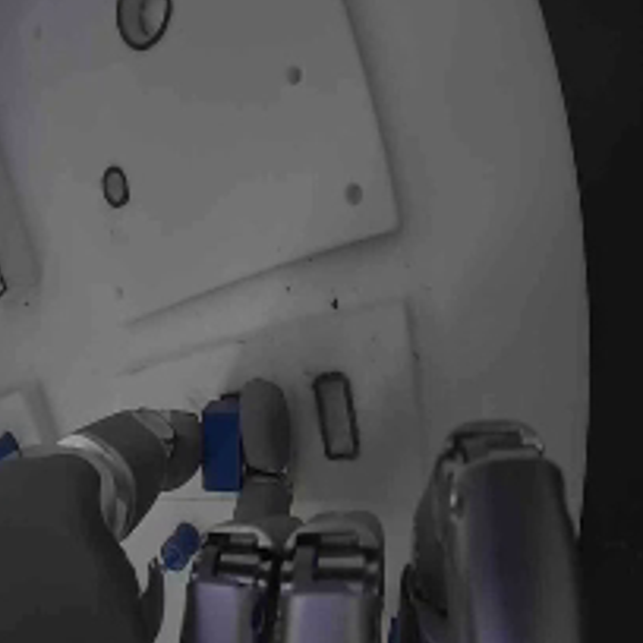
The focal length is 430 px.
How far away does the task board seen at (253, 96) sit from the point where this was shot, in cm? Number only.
11.9

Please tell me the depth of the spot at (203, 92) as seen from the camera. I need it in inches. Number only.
4.8

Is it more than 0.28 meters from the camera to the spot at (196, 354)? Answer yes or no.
no

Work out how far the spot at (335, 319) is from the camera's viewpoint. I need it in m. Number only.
0.128

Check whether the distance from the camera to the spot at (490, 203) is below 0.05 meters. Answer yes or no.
no

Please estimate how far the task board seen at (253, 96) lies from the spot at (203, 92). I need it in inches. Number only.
0.6

